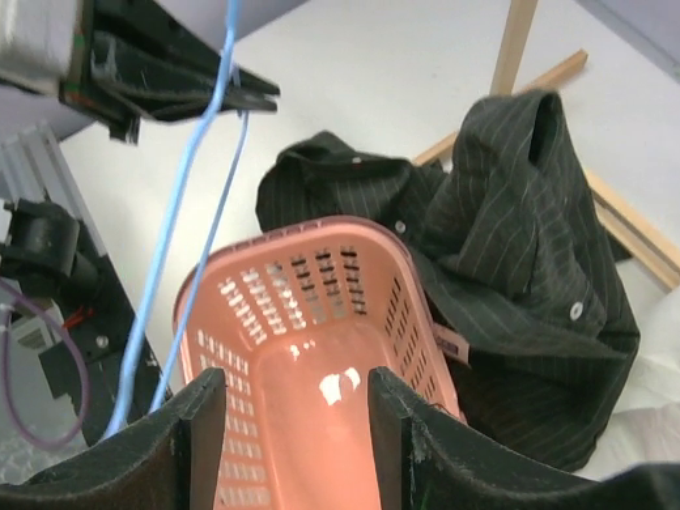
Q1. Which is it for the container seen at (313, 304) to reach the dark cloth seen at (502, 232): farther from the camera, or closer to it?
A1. closer

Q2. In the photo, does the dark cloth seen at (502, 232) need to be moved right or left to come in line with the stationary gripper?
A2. left

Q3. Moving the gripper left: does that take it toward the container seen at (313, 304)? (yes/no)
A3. no

